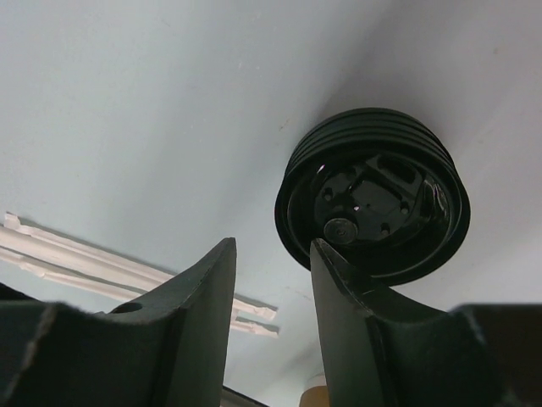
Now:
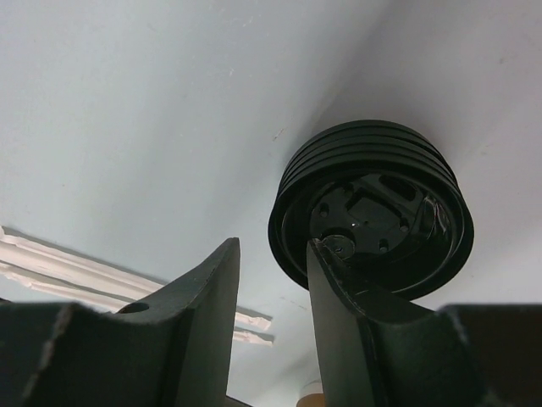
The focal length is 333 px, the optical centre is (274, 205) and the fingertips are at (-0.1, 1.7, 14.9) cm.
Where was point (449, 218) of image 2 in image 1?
[447, 199]
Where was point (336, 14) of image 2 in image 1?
[341, 10]
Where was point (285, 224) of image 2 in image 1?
[291, 207]
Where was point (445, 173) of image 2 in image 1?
[442, 155]
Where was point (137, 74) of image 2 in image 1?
[152, 68]
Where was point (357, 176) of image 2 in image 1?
[360, 159]
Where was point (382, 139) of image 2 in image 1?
[383, 123]
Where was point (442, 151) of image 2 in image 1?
[440, 138]
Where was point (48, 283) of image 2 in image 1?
[61, 273]
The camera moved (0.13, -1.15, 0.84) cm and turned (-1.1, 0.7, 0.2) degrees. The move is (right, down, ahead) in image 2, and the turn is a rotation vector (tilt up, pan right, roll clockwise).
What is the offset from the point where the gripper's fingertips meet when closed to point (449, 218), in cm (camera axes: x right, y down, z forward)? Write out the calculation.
In image 1: (447, 199)
Lens distortion: small
Corrected for the turn = (447, 199) rotated by (1.1, -0.7, -0.2) degrees = (442, 192)
Disparity in y = 192 - 218 = -26 px
Pixels from centre = 192 - 205 = -13 px
Depth = (focal length * move down - pixels from centre * move ahead) / disparity = (333 * (-1.15) - (-13) * 0.84) / (-26) = (-382.95 - (-10.92)) / (-26) = -372.03 / (-26) = 14.3 cm
Right of the camera = (x - centre x) * depth / focal length = (449 - 274) * 14.3 / 333 = 7.5 cm
Down from the camera = (y - centre y) * depth / focal length = (218 - 205) * 14.3 / 333 = 0.6 cm
From the fingertips = (right, down, depth) - fingertips = (7.5, 0.6, 14.3) - (-0.1, 1.7, 14.9) = (7.6, -1.1, -0.6) cm
Between the fingers? no
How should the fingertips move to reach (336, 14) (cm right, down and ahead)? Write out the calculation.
In image 1: (341, 10)
Lens distortion: small, but the point shifts too little to triangulate reliably
Estimated depth ~ 15.0 cm
Right of the camera = (x - centre x) * depth / focal length = (336 - 274) * 15.0 / 333 = 2.8 cm
Down from the camera = (y - centre y) * depth / focal length = (14 - 205) * 15.0 / 333 = -8.6 cm
From the fingertips = (right, down, depth) - fingertips = (2.8, -8.6, 15.0) - (-0.1, 1.7, 14.9) = (2.9, -10.3, 0.1) cm
Between the fingers? no
